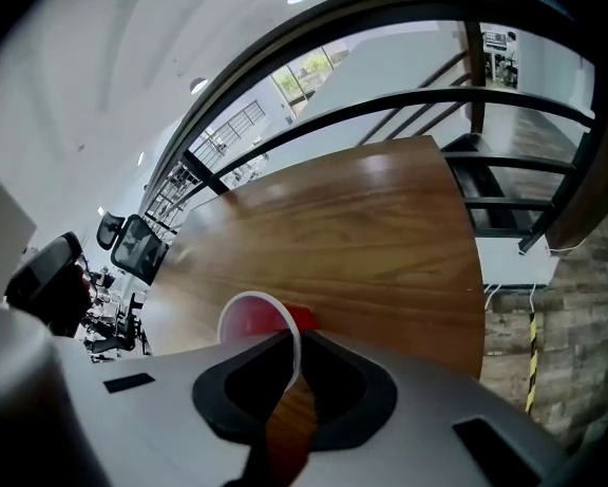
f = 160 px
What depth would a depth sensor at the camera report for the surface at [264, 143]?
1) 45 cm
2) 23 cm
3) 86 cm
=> 1
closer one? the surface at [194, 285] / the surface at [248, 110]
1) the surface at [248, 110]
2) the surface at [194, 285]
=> 2
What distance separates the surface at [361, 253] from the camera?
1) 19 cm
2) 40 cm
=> 1
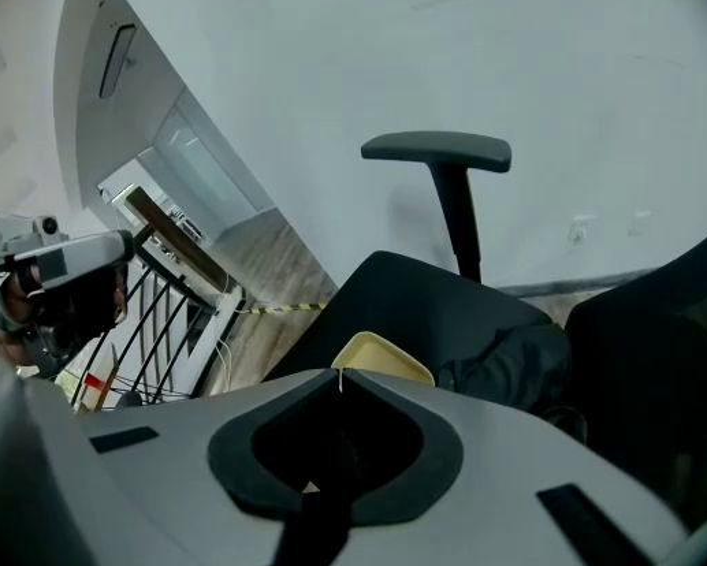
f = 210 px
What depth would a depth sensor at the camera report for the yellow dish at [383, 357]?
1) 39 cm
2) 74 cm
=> 1
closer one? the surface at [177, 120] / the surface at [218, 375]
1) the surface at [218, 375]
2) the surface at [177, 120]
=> 1
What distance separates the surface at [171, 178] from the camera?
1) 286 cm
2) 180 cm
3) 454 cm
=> 1
